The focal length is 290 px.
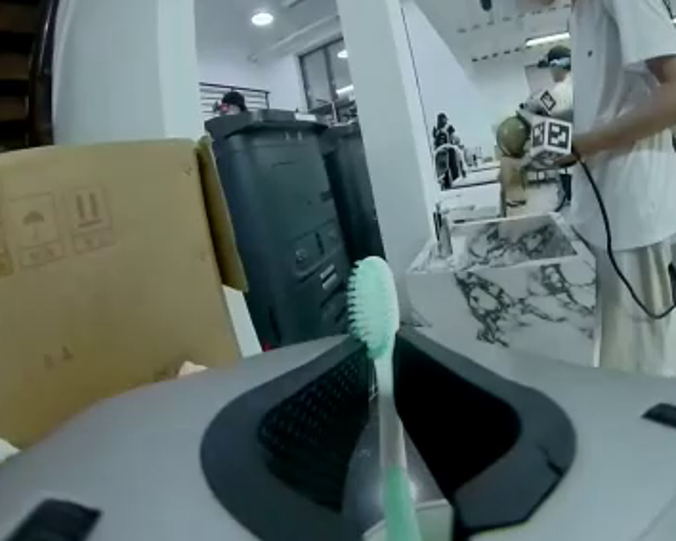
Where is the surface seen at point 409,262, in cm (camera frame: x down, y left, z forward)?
(-2.7, -31.6, 127.3)

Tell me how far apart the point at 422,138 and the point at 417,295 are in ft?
2.392

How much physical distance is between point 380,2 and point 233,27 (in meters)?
5.952

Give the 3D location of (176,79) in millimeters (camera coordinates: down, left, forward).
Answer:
(-364, 351, 479)

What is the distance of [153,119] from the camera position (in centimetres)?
50.5

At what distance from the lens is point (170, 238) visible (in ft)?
1.214

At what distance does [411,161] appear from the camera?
3.506 feet

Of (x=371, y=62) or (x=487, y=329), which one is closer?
(x=487, y=329)

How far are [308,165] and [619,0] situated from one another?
1048 mm

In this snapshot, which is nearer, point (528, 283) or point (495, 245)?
point (528, 283)

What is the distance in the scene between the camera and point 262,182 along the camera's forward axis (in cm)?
86.3

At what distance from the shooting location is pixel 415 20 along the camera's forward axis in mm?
3513

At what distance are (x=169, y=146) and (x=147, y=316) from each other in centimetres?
21.9

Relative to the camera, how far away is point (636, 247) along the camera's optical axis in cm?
45.3

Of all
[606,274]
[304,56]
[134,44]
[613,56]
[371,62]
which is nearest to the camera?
[613,56]

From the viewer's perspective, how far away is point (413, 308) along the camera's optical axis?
763 millimetres

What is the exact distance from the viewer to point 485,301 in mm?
653

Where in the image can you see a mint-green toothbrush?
[377,324]
